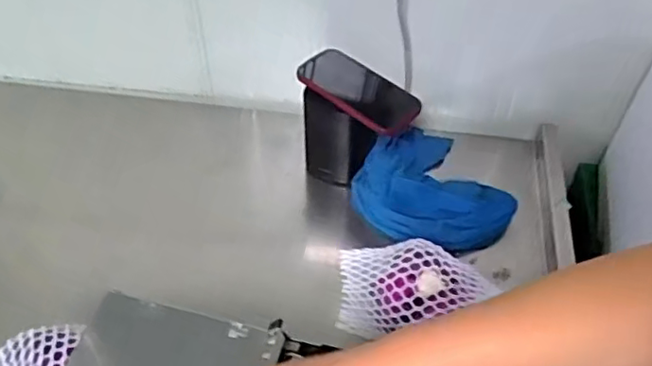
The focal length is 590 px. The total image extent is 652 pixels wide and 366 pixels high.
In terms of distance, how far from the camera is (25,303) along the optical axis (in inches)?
42.13

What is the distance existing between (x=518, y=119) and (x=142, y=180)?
0.682 metres

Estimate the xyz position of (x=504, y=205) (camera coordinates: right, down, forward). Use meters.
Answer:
(0.237, 0.030, 0.799)

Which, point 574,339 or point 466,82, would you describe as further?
point 466,82

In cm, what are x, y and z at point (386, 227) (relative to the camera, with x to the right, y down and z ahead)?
(8.1, 6.0, 79.9)

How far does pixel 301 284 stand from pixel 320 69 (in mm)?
509

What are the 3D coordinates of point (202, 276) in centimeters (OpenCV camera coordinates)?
(-25.6, 19.5, 122.2)

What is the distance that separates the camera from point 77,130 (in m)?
1.061

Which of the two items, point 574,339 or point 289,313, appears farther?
point 289,313

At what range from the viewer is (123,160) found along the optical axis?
1.100 m

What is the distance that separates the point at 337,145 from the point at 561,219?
1.030 feet

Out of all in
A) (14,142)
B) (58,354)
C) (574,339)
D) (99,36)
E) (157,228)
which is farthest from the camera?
(157,228)

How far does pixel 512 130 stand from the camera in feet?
3.145

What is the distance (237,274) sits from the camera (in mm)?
1217

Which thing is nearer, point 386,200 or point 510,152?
point 386,200

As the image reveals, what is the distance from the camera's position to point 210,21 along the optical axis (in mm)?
877

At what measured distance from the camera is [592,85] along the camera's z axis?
895mm

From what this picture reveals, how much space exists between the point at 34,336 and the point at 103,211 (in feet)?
2.002

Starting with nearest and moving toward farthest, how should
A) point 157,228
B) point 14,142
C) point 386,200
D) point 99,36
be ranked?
point 386,200
point 99,36
point 14,142
point 157,228

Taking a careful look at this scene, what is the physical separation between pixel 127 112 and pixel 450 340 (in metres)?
0.808

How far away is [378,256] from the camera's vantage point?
0.679 metres

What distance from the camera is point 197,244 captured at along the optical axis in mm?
1193

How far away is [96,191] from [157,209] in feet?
0.397
